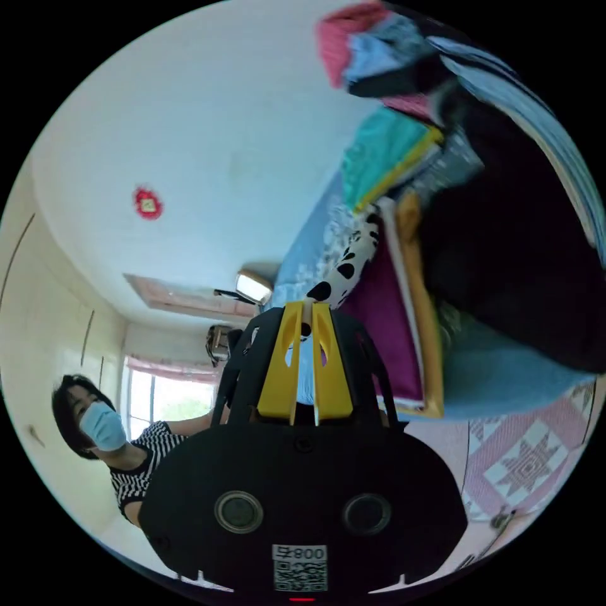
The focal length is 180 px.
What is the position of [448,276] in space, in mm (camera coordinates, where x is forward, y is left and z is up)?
(218, -220, 50)

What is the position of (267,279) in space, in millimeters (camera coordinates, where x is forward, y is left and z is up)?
(1716, 378, 283)

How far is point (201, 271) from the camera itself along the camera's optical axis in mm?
1592

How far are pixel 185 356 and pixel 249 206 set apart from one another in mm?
3548

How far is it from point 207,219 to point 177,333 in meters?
3.281

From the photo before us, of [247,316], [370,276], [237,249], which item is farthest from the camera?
[247,316]

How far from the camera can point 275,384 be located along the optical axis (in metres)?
0.068

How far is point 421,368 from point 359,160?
64.8 cm

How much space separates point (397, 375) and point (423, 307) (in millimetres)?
129

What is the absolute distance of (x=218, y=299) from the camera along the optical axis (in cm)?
234.8

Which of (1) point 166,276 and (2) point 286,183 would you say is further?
(1) point 166,276

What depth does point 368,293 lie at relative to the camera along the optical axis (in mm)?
364

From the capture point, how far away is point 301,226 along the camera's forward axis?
1.154 metres

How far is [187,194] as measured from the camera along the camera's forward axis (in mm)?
826

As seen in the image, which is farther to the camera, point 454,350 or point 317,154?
point 317,154

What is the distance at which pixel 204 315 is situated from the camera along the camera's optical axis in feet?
8.882

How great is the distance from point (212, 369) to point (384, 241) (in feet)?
13.007

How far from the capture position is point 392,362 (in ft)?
0.960

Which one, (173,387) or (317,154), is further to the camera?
(173,387)

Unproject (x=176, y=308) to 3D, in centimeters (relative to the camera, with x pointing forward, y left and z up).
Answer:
(251.7, 218.2, 0.2)

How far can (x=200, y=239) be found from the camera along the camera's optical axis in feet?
3.942

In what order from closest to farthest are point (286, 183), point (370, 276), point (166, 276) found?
point (370, 276)
point (286, 183)
point (166, 276)

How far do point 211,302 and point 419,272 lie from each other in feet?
8.765
